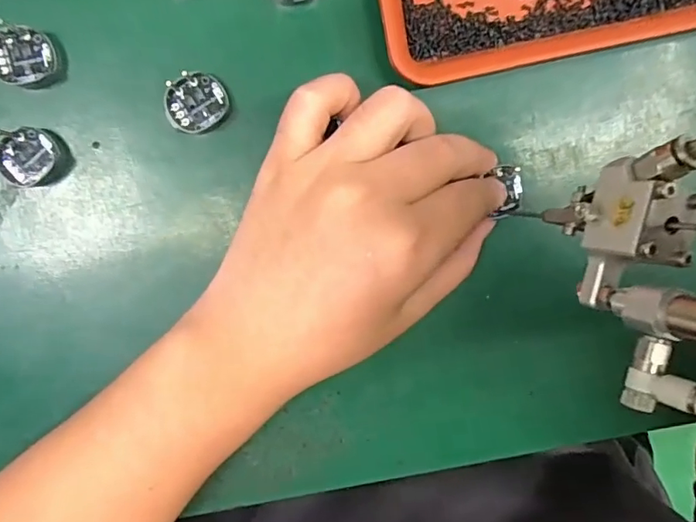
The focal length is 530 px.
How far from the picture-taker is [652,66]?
25.9cm

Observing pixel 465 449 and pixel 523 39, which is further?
pixel 465 449

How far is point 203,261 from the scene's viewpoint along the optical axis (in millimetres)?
257

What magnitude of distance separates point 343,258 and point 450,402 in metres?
0.137

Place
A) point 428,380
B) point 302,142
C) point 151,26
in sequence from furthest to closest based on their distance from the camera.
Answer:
1. point 428,380
2. point 151,26
3. point 302,142

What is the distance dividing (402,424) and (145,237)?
16.6 cm

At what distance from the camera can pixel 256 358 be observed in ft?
0.674

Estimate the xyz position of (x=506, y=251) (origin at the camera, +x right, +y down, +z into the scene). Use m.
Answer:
(0.077, -0.004, 0.265)

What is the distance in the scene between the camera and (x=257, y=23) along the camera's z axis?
0.249m

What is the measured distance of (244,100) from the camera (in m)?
0.252

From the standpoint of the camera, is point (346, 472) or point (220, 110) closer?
point (220, 110)

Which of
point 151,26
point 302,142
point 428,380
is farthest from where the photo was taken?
point 428,380

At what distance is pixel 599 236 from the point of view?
0.591 ft

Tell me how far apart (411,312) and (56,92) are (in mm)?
194

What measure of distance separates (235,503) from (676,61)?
315 mm

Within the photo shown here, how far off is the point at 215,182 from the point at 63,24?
0.099 meters

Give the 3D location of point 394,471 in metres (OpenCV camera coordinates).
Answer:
(0.025, 0.115, 0.289)

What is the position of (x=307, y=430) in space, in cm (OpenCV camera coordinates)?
(-2.2, 9.0, 27.9)

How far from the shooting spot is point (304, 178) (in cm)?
20.3

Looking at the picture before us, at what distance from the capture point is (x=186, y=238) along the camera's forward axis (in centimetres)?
25.7

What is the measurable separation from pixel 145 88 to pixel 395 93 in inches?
4.79

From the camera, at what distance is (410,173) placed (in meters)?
0.199
